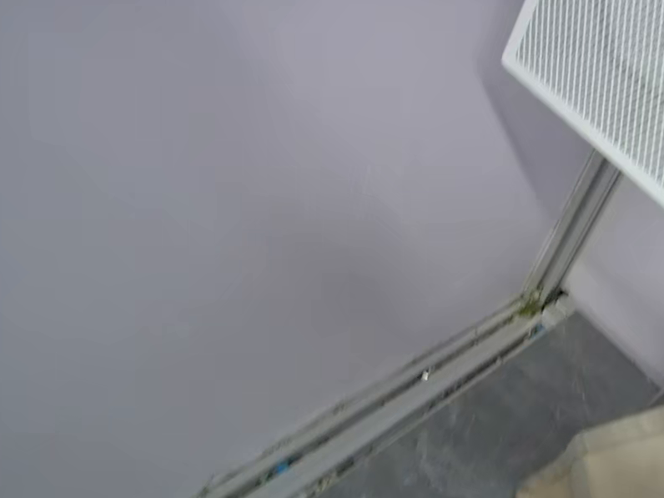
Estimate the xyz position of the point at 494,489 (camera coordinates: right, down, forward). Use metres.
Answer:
(0.131, 0.183, 0.437)

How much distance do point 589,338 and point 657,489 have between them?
1.064 ft

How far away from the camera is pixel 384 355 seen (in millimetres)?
509

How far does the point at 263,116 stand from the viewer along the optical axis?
0.912ft

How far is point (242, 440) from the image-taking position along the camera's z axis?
0.443m

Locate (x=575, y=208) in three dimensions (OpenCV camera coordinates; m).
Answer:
(0.269, -0.043, 0.578)

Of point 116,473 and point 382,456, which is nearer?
point 116,473

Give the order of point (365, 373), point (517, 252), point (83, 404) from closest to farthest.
point (83, 404) < point (365, 373) < point (517, 252)

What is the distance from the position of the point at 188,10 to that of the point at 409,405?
1.153 ft

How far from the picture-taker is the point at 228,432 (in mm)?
426

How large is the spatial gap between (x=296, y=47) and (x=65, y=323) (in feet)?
0.500

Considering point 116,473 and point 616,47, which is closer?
point 616,47

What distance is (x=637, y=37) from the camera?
241 millimetres

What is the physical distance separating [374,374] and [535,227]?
0.691 feet

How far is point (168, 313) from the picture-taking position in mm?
329

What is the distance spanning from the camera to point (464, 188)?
0.422 metres

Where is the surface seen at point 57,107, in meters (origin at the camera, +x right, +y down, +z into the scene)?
(-0.086, -0.044, 0.230)

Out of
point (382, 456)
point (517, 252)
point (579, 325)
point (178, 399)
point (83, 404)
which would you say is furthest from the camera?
point (579, 325)

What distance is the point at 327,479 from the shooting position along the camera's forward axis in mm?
434

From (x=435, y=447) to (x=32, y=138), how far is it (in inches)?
13.66

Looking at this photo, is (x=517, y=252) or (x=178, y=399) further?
(x=517, y=252)

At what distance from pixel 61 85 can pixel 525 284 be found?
502 mm

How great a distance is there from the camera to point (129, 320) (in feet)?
1.038
